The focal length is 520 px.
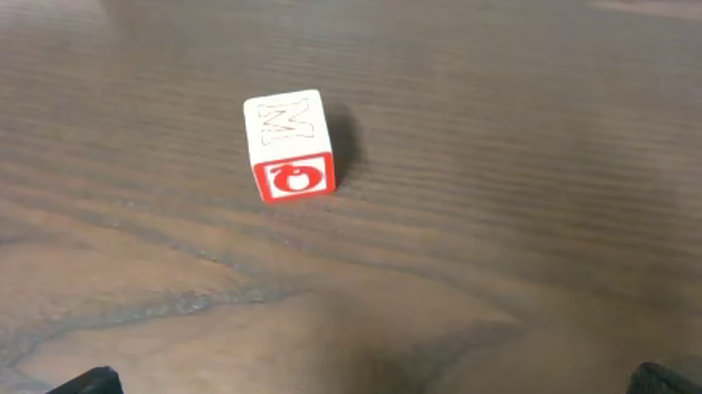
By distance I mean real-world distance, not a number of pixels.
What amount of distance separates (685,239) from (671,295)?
0.026 m

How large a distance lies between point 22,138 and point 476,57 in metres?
0.209

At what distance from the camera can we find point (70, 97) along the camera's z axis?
0.241 meters

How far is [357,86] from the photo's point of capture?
0.241m

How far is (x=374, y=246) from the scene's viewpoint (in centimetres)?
20.0

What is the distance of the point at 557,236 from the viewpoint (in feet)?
0.656

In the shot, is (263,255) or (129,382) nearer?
(129,382)

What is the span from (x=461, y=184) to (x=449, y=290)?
47 millimetres

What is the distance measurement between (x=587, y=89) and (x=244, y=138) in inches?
6.25

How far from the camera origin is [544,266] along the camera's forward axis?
194 millimetres

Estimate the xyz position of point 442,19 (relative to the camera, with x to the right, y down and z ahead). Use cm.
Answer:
(4.7, -9.0, 26.3)

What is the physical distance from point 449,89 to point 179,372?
0.540 ft

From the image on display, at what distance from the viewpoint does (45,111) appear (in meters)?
0.237

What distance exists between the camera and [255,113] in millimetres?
197

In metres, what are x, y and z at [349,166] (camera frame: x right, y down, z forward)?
(0.000, -0.013, 0.219)

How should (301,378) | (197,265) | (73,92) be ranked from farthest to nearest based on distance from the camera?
1. (73,92)
2. (197,265)
3. (301,378)

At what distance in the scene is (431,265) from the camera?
0.195 meters

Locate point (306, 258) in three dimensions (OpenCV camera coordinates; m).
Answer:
(-0.017, 0.024, 0.198)

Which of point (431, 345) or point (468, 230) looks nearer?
point (431, 345)

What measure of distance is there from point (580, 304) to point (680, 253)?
1.90 inches

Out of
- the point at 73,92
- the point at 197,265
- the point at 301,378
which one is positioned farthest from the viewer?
the point at 73,92

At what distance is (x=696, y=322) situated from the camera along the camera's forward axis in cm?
18.1

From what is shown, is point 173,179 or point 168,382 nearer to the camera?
point 168,382
